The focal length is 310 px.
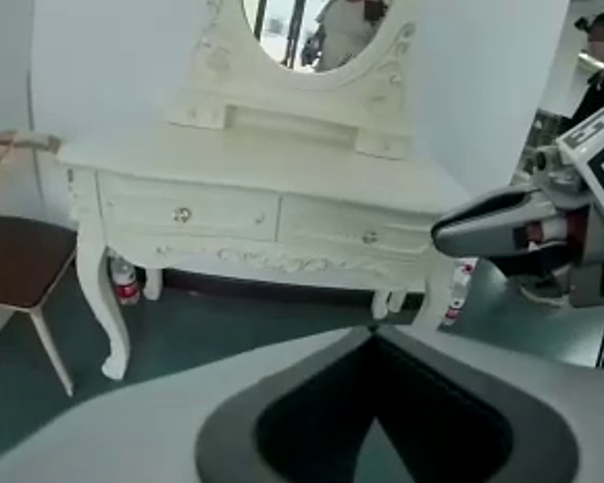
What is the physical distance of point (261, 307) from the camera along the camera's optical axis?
165.2cm

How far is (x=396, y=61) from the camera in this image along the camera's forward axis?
942mm

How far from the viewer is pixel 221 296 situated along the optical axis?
1.65m

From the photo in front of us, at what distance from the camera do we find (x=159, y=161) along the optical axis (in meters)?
0.70

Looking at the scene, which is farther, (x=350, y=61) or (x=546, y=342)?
(x=546, y=342)

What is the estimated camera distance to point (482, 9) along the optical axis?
0.82 metres

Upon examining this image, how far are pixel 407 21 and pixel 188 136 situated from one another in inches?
31.97

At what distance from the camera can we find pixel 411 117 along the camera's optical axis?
105.5 cm

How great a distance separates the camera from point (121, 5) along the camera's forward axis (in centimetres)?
84.1

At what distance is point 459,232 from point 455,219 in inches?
0.73

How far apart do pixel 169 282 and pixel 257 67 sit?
1.16 metres

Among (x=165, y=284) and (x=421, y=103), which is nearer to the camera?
(x=421, y=103)

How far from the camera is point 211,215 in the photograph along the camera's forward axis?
2.459 feet

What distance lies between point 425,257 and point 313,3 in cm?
92.5

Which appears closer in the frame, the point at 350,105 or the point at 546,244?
the point at 546,244

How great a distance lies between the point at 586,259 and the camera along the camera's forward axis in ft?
0.60

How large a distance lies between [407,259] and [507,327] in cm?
139.5

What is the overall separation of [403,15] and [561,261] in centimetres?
101.3

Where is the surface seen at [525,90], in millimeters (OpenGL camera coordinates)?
(921, 608, -990)

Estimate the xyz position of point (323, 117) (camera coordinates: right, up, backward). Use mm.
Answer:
(67, 419, -1007)

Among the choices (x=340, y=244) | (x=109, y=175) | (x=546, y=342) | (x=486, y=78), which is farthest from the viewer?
(x=546, y=342)

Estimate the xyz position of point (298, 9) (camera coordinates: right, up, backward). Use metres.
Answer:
(-0.038, 0.790, -0.902)

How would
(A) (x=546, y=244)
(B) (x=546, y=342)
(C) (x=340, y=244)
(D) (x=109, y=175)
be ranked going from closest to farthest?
(A) (x=546, y=244) < (D) (x=109, y=175) < (C) (x=340, y=244) < (B) (x=546, y=342)
